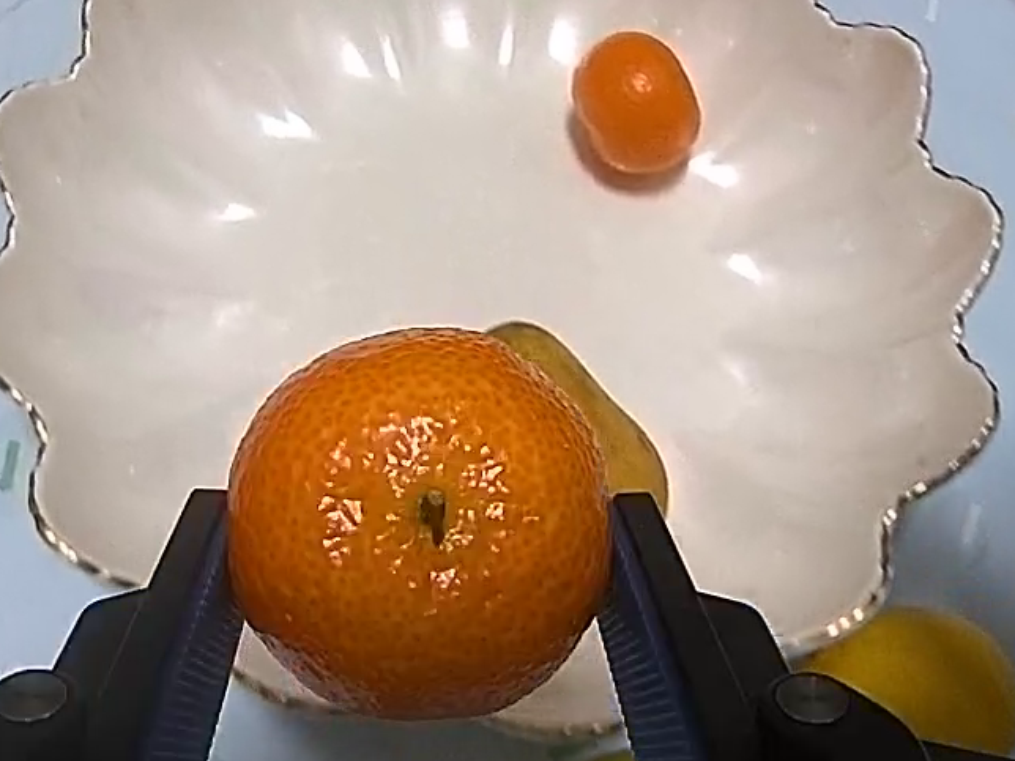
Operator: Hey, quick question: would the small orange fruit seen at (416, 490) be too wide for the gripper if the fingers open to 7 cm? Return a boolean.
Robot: false
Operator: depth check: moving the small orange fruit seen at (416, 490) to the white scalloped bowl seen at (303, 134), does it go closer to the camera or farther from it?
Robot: farther
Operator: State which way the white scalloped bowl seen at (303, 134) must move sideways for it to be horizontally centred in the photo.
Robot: right
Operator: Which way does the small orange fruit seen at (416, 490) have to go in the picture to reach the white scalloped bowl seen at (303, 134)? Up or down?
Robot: up
